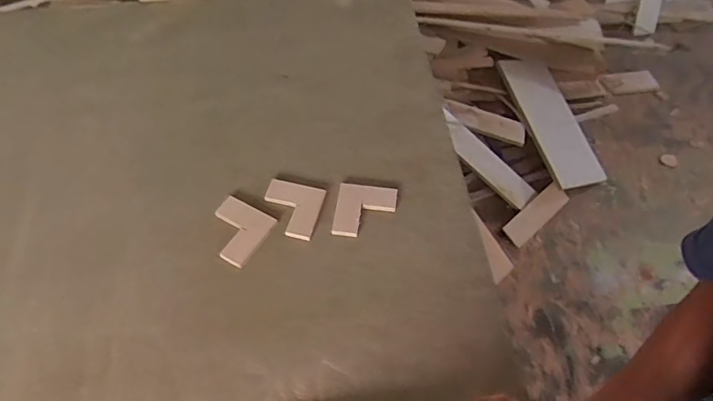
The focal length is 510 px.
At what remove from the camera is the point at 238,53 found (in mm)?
955

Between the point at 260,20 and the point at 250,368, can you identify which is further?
the point at 260,20

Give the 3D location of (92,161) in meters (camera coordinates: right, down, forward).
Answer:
(-0.422, -0.063, 0.808)

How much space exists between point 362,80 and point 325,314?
1.534ft

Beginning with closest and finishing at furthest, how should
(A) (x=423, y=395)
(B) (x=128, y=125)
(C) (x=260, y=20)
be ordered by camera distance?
(A) (x=423, y=395)
(B) (x=128, y=125)
(C) (x=260, y=20)

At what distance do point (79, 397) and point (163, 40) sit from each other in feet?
2.170

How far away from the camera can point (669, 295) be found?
1.478m

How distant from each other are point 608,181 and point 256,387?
1434mm

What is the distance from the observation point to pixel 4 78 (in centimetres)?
92.9

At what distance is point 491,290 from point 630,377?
0.224 metres

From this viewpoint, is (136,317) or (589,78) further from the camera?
(589,78)

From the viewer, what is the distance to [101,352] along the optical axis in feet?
2.136

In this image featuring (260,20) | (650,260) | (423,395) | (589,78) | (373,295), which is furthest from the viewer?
(589,78)

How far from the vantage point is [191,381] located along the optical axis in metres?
0.635

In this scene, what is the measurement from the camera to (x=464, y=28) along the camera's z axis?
1.598m

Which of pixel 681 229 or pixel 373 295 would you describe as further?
pixel 681 229

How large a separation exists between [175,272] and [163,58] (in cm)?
45.5

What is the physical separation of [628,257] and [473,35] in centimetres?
83.7

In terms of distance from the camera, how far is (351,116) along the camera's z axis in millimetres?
889

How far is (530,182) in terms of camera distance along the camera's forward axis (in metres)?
1.728

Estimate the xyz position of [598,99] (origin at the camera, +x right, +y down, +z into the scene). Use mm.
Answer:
(870, -363, 1817)

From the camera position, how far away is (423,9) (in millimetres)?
1599

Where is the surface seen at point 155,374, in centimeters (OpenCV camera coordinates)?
(-25.4, 22.0, 63.9)
